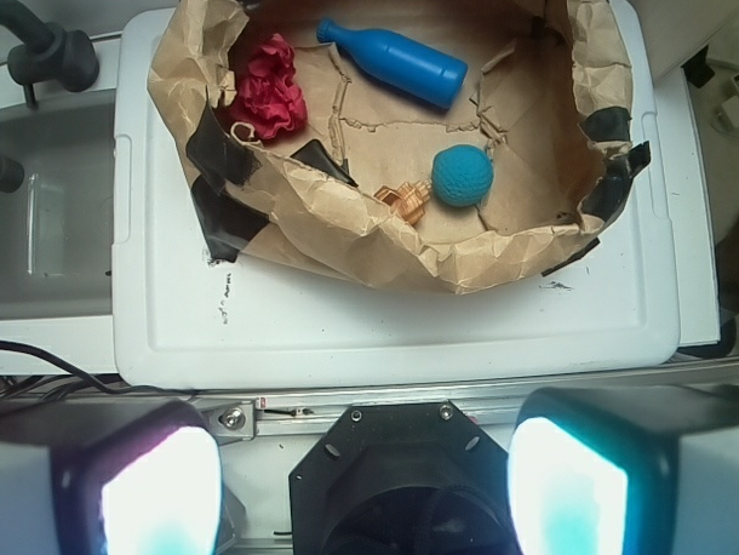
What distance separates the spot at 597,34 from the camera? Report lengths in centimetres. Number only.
19
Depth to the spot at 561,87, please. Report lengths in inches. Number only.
11
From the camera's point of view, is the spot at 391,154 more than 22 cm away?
Yep
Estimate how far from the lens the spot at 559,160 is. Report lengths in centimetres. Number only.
28
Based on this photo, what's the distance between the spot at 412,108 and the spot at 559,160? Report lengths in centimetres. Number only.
11
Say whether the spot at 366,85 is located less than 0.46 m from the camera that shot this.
Yep
